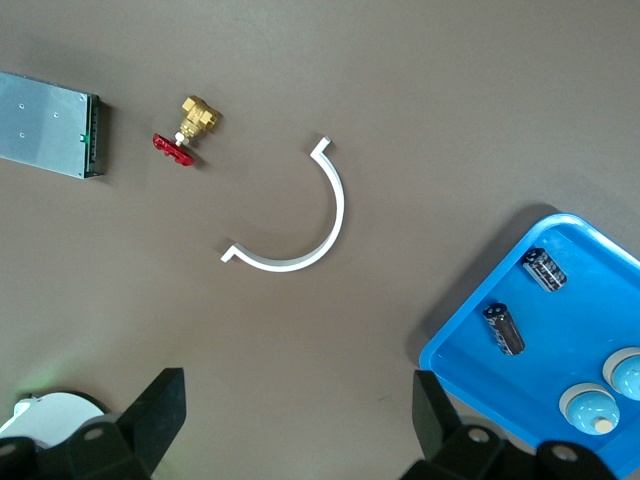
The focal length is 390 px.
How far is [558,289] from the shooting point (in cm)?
47.9

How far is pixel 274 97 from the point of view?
44.7 centimetres

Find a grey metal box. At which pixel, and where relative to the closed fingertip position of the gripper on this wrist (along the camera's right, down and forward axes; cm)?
[48,138], offset (-31.2, -18.6, 28.6)

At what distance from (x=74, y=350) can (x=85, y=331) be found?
42 millimetres

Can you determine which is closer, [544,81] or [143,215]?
[544,81]

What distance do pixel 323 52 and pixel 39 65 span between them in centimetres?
34.3

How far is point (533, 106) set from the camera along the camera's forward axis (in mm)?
422

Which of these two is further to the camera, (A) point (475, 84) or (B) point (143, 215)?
(B) point (143, 215)

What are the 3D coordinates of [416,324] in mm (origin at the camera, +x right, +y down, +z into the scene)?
(124, 107, 515)

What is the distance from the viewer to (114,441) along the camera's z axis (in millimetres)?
101

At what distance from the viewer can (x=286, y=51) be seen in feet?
1.414

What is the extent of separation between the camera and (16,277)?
0.556m

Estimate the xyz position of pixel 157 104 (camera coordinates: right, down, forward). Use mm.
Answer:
(-199, -168, 462)

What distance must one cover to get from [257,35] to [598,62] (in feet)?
1.200

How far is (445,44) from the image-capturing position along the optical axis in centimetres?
41.3

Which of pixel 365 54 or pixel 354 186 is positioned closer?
pixel 365 54

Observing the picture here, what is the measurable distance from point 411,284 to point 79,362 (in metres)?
0.512

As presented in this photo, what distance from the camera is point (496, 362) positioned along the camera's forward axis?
0.517 m
